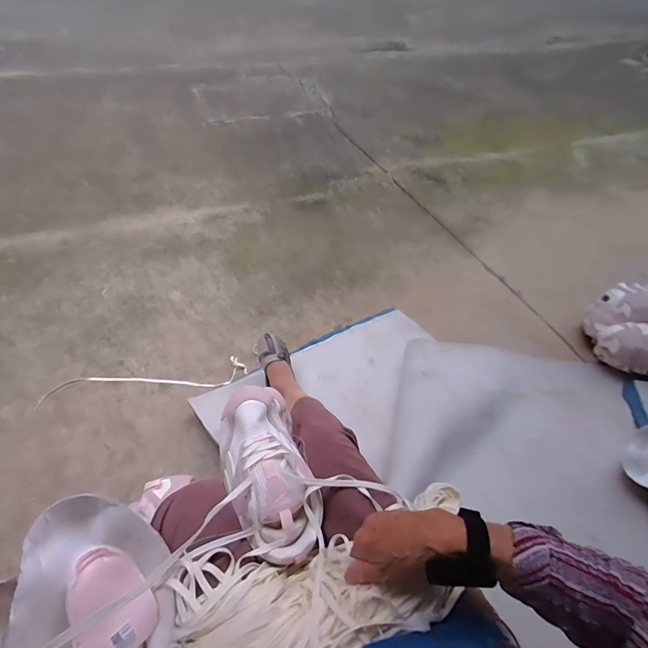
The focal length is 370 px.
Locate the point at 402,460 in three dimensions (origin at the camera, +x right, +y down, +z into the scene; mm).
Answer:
(196, 343, 954)

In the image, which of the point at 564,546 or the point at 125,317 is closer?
the point at 564,546

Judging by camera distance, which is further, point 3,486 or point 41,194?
point 41,194

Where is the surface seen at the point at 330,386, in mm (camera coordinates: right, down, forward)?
(18, 180, 1091)

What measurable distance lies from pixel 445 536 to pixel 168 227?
5.418ft

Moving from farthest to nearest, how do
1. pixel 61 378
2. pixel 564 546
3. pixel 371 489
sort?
pixel 61 378, pixel 371 489, pixel 564 546

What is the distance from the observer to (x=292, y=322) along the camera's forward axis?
1.270m

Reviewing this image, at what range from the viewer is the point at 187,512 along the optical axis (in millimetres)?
506

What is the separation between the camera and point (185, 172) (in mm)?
2076

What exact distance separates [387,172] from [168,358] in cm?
168.5

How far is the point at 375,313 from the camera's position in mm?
1307

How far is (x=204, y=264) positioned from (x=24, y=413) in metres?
0.761

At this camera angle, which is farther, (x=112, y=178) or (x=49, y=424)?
(x=112, y=178)

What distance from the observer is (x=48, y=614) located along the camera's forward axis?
1.317 ft

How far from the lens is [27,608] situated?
385 mm

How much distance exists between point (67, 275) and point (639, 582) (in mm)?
1674

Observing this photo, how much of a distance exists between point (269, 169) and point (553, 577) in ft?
7.234

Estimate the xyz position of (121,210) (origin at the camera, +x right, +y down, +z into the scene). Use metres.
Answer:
(-0.972, -0.547, 1.730)

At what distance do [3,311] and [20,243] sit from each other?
459mm

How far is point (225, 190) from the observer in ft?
6.274

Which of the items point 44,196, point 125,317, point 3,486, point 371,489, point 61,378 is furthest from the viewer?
point 44,196

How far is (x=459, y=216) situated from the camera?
1.846 m

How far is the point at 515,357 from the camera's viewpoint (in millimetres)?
1127
